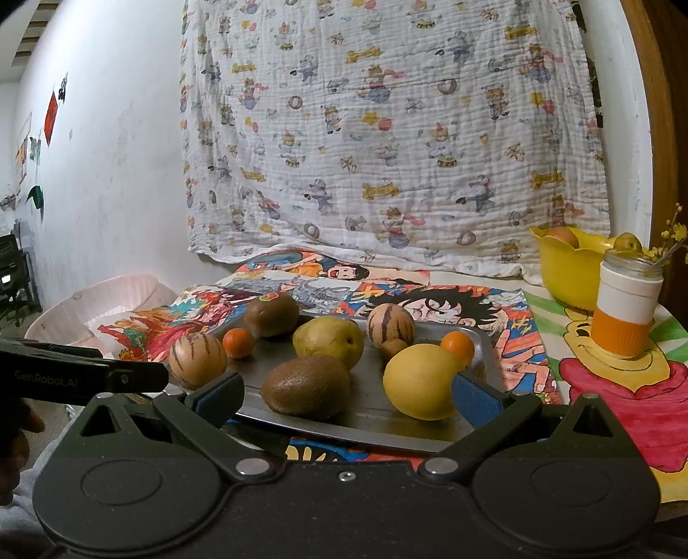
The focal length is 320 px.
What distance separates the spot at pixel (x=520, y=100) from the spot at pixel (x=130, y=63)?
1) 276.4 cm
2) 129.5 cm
2)
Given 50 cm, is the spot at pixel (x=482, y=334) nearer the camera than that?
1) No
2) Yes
2)
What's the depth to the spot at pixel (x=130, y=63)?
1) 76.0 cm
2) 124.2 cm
1)
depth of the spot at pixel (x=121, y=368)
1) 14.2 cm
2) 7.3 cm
1)
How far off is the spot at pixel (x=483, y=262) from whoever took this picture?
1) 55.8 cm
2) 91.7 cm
1)
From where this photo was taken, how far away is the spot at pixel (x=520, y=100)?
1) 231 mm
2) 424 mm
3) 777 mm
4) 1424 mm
2)
